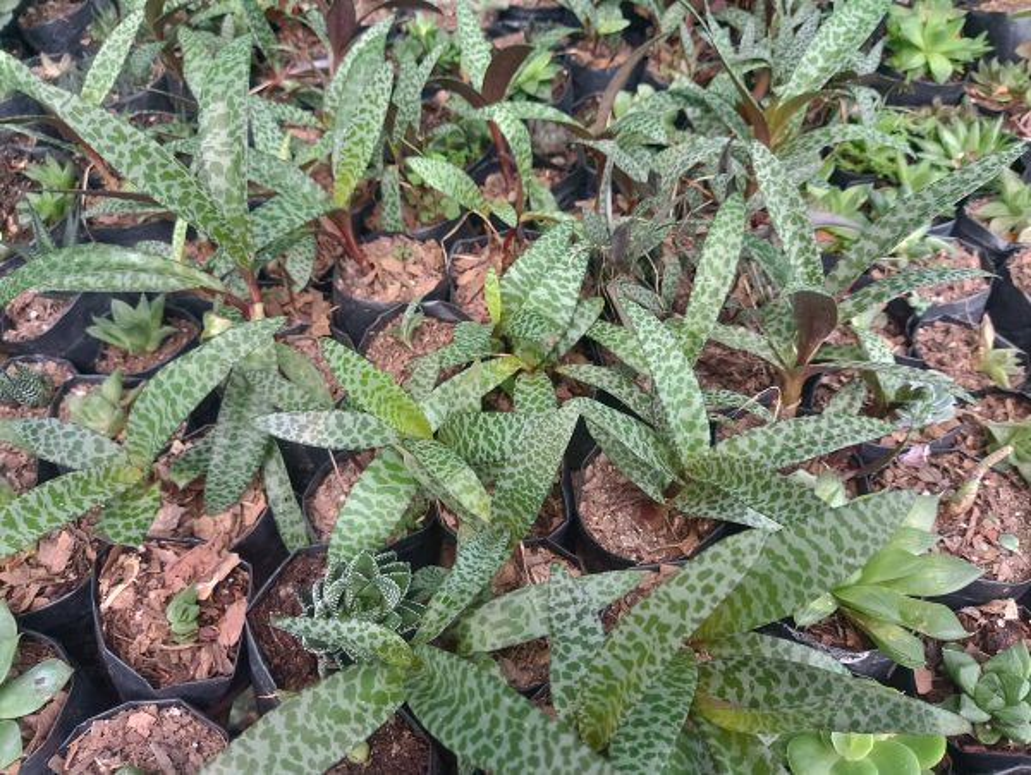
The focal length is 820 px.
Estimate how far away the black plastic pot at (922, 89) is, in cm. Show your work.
Opposite edges: (869, 82), (963, 95)
True span ≈ 9.4 cm
Span in pixels = √((963 − 869)² + (95 − 82)²) = 95 px
Distance = focal length × true span / span in pixels = 820 × 9.4 / 95 = 81.1 cm
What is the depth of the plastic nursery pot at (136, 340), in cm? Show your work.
Opposite edges: (86, 329), (200, 329)
True span ≈ 8.7 cm
Span in pixels = 200 − 86 = 114 px
Distance = focal length × true span / span in pixels = 820 × 8.7 / 114 = 62.6 cm
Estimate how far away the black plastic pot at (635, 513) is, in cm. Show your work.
Opposite edges: (574, 478), (697, 552)
True span ≈ 8.6 cm
Span in pixels = √((697 − 574)² + (552 − 478)²) = 144 px
Distance = focal length × true span / span in pixels = 820 × 8.6 / 144 = 49.0 cm
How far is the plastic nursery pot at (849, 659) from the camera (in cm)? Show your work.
Opposite edges: (760, 630), (895, 670)
True span ≈ 7.7 cm
Span in pixels = √((895 − 760)² + (670 − 630)²) = 141 px
Distance = focal length × true span / span in pixels = 820 × 7.7 / 141 = 44.8 cm
